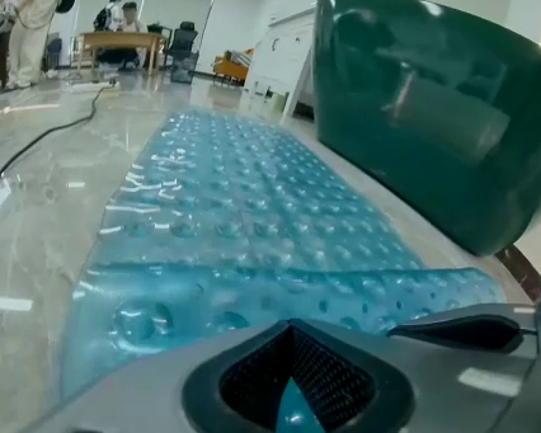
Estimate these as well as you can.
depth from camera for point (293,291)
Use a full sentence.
Along the camera's viewing axis, point (293,291) is 14.1 centimeters out.

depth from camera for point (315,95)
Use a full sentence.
Along the camera's viewing axis, point (315,95) is 70.9 centimeters out.

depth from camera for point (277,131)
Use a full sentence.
Along the camera's viewing axis, point (277,131) is 62.7 centimeters out.

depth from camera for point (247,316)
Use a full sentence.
Along the camera's viewing axis, point (247,316) is 12.1 centimeters out.

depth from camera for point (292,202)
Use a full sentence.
Along the camera's viewing axis, point (292,202) is 27.3 centimeters out.

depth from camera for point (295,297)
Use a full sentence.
Along the camera's viewing axis, point (295,297) is 13.7 centimeters out.

